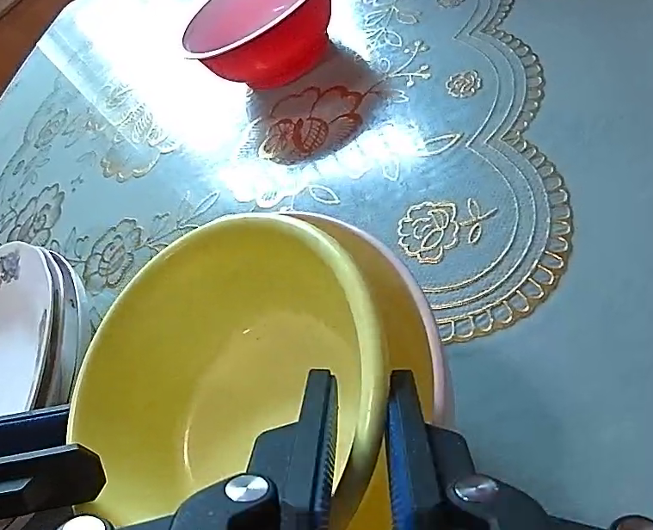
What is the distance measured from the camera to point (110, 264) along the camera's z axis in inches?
13.44

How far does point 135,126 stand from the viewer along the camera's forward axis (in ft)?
1.408

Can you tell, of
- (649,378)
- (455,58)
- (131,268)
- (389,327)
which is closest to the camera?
(389,327)

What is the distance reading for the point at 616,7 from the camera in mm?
260

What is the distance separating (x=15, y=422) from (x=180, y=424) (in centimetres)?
6.3

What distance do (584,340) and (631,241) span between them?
0.048m

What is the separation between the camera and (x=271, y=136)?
332mm

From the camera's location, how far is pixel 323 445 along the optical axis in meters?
0.094

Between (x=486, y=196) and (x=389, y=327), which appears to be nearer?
(x=389, y=327)

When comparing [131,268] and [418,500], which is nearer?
[418,500]

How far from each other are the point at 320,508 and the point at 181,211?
0.283 meters

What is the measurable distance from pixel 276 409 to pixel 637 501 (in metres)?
0.130

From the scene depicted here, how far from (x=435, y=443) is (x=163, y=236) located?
0.893ft

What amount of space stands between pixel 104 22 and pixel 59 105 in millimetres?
191

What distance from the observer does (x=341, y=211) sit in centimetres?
27.1

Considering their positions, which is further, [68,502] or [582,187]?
[582,187]

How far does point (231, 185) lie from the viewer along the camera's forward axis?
1.062ft

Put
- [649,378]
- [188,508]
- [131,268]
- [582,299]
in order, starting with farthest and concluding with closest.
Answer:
[131,268], [582,299], [649,378], [188,508]

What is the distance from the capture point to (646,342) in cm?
17.1

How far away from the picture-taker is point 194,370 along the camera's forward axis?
193mm

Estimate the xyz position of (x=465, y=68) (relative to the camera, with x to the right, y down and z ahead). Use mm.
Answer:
(81, -115, 287)

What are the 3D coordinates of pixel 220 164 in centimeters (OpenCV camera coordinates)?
(-7.0, -6.5, 34.0)

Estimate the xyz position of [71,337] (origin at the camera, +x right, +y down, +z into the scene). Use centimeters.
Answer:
(-13.5, 3.9, 25.6)
